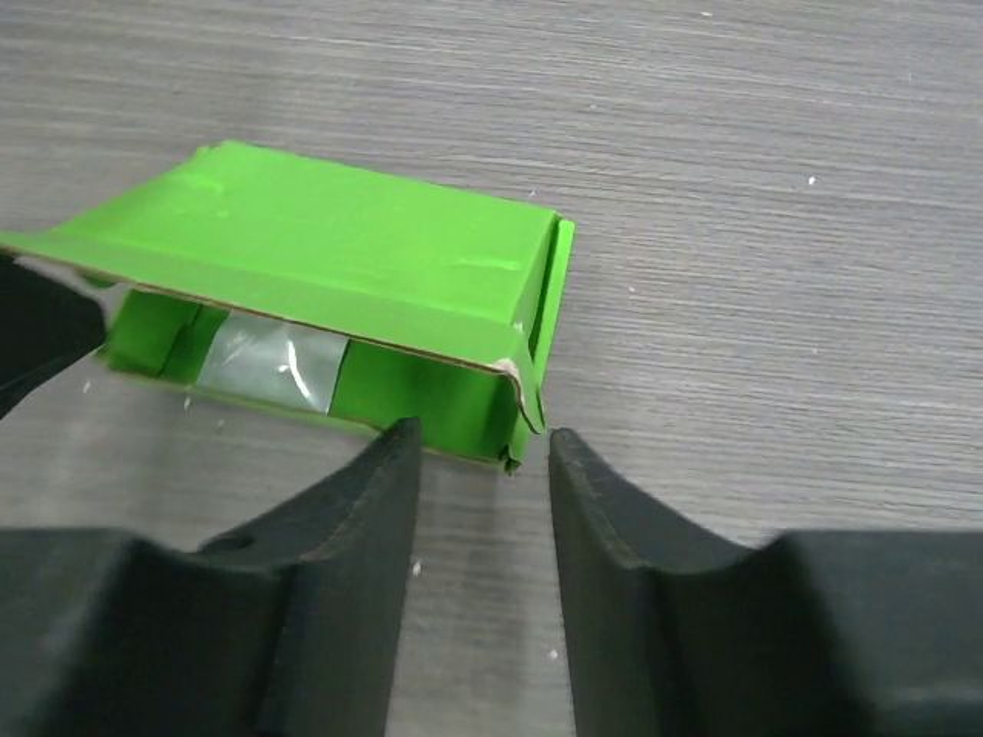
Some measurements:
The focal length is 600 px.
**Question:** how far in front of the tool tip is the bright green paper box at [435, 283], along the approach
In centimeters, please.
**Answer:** 2.5 cm

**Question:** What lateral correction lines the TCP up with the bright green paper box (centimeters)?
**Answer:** Left by 1.1 cm

